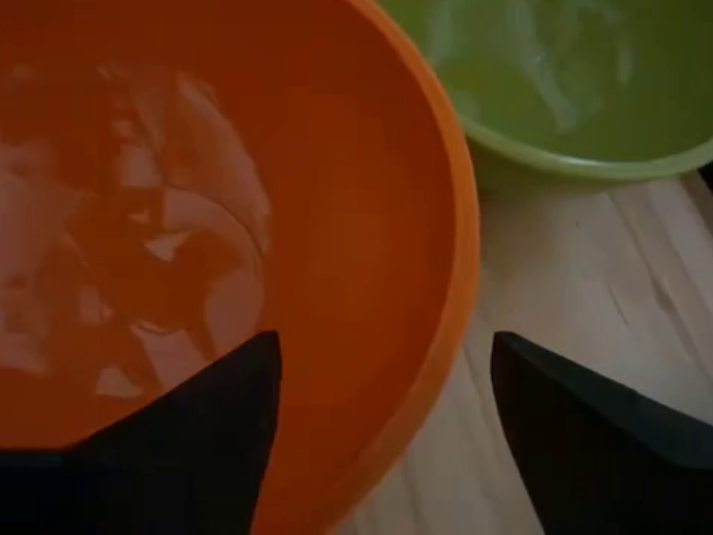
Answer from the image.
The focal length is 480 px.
<question>Verify: the point at (438, 251) has smaller depth from the camera than the point at (266, 192). True or false?</question>
<answer>True.</answer>
<question>I want the one farther from the camera, the point at (248, 190) or the point at (385, 134).</question>
<answer>The point at (248, 190).</answer>
<question>What is the depth value of the point at (303, 107)? I need it in m.</question>
<answer>0.179 m.</answer>
